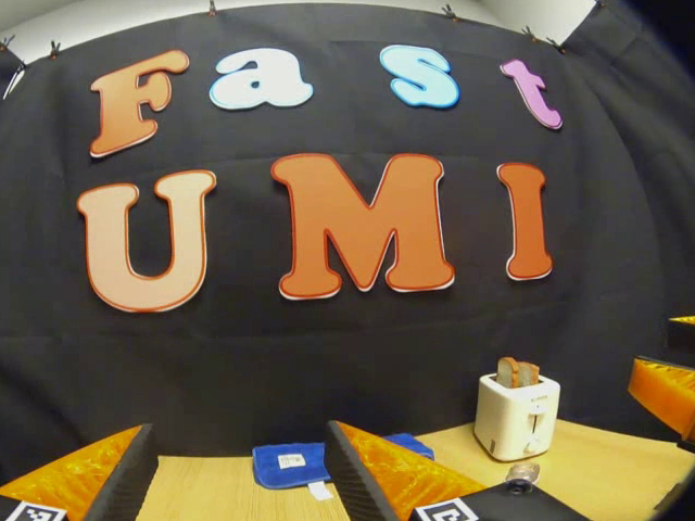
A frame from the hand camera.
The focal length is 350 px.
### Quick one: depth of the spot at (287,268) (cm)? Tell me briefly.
The spot at (287,268) sits 65.9cm from the camera.

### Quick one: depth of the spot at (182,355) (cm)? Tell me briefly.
The spot at (182,355) sits 59.8cm from the camera.

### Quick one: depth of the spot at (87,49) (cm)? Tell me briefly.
The spot at (87,49) sits 61.8cm from the camera.

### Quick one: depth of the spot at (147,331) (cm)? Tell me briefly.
The spot at (147,331) sits 58.6cm from the camera.

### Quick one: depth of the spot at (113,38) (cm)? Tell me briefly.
The spot at (113,38) sits 64.8cm from the camera.

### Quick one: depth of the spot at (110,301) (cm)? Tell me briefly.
The spot at (110,301) sits 57.6cm from the camera.

